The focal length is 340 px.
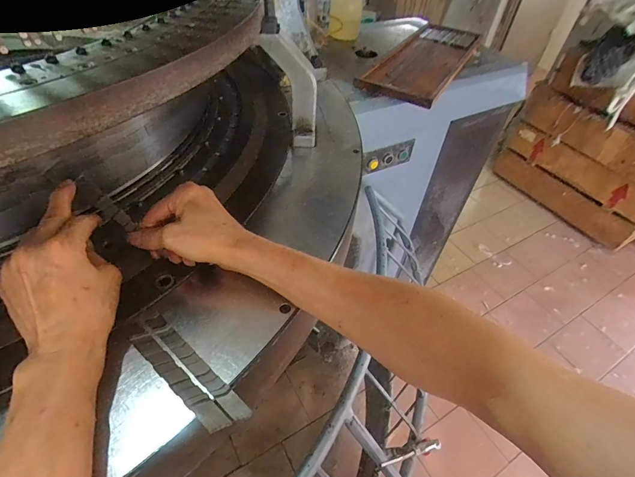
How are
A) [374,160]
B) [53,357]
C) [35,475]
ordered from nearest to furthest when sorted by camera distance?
[35,475] → [53,357] → [374,160]

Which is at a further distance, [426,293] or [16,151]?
[426,293]

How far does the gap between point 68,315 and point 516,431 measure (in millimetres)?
356

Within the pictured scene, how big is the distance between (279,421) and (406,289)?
51.09 inches

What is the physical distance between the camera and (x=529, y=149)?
92.98 inches

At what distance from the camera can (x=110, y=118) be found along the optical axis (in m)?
0.26

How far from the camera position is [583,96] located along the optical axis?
72.18 inches

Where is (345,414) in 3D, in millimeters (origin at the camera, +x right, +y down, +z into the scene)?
(38, 241, 467)

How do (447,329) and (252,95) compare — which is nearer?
(447,329)

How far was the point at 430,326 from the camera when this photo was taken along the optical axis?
11.48 inches

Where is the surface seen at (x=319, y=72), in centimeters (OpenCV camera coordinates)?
(0.3, -35.7, 73.7)

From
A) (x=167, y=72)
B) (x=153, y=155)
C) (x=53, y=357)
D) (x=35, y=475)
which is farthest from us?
(x=153, y=155)

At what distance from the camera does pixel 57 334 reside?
0.873 ft

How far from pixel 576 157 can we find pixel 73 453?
2.59 meters

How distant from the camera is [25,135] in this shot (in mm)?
226

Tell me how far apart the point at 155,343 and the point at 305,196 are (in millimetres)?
379

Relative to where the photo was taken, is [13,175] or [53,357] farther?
[13,175]

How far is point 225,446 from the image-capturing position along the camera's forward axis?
1.30m

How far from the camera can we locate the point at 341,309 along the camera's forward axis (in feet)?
1.04

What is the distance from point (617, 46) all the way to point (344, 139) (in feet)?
6.16

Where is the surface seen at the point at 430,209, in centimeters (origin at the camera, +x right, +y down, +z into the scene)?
(38.6, -9.7, 116.6)

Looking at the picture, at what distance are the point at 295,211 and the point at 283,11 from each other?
1.264ft

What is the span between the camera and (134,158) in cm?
41.9
